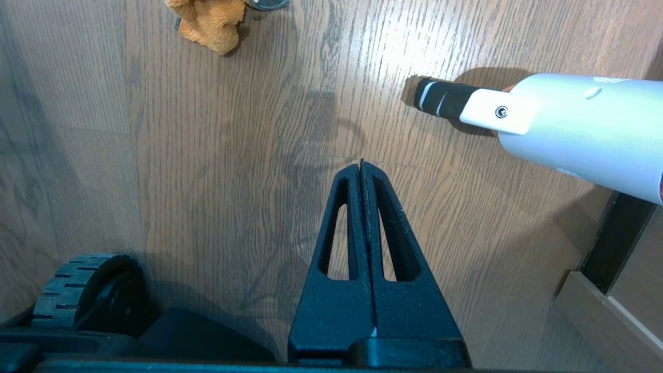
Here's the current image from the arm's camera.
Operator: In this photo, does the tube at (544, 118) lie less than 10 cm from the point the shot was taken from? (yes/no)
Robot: no
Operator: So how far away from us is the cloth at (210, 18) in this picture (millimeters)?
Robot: Maybe 308 mm.
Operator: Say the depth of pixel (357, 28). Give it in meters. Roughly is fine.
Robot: 0.36 m from the camera.
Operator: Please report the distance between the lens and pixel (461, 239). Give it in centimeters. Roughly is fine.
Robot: Roughly 44 cm.
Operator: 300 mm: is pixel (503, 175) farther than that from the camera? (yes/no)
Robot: yes
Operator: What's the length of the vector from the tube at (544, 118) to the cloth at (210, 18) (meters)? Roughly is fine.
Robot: Somewhere around 0.30 m.
